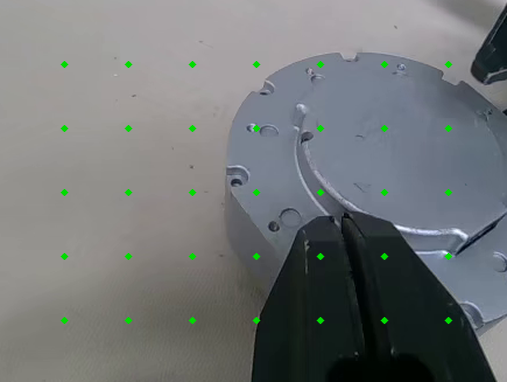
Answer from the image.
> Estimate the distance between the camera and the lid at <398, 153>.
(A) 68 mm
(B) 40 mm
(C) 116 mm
(C)
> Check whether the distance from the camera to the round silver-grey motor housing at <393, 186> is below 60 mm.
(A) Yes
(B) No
(B)
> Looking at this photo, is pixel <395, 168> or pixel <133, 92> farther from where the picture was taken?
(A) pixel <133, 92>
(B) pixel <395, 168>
(A)
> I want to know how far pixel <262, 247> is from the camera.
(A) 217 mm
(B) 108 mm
(B)
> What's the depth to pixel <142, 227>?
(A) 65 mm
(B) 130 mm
(B)
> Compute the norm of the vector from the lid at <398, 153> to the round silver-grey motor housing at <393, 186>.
11 mm
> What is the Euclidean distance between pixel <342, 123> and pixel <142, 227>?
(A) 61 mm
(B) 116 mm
(A)
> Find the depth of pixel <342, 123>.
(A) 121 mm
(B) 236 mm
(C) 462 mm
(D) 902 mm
(A)
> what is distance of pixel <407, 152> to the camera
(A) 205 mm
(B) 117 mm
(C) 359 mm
(B)
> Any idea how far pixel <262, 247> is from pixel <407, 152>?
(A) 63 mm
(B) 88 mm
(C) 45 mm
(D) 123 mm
(C)
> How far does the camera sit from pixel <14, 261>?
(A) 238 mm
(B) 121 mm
(B)
